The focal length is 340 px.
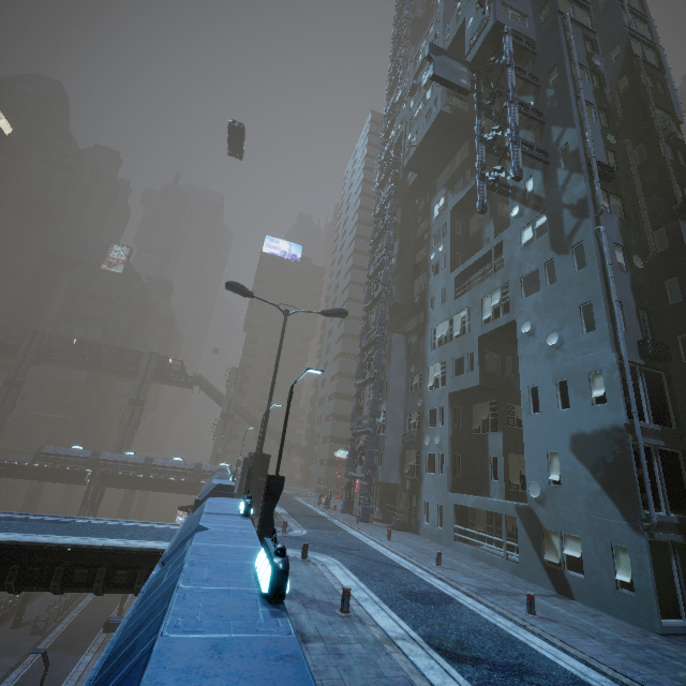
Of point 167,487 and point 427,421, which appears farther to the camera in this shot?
point 167,487

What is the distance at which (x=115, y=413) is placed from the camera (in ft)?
241

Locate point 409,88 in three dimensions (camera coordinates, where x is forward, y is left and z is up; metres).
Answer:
(33.84, -6.61, 25.12)

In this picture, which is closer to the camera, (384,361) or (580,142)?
(580,142)

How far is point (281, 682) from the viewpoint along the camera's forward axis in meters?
2.49

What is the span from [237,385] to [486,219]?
4803cm

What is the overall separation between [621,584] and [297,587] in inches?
415

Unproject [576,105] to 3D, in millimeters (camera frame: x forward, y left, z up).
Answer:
(17672, -12011, 12232)

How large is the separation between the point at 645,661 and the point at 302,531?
14.8m

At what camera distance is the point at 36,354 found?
52.3 metres

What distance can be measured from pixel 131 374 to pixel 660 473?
65.1 m

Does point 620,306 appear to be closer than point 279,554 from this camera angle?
No

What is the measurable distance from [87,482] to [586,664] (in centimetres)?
5132

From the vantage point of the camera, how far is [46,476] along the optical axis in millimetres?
40094

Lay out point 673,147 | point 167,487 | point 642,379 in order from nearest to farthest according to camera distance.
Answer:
point 642,379 < point 673,147 < point 167,487

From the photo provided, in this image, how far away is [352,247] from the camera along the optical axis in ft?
190

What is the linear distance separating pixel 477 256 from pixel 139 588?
2428cm

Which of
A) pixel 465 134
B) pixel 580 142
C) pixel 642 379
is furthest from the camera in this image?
pixel 465 134

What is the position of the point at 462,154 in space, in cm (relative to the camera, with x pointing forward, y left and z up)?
(2800, -976, 1536)

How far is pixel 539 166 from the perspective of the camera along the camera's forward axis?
18.9 meters

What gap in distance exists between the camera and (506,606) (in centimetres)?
1086

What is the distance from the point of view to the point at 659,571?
428 inches

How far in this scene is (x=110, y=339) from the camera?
6906 centimetres
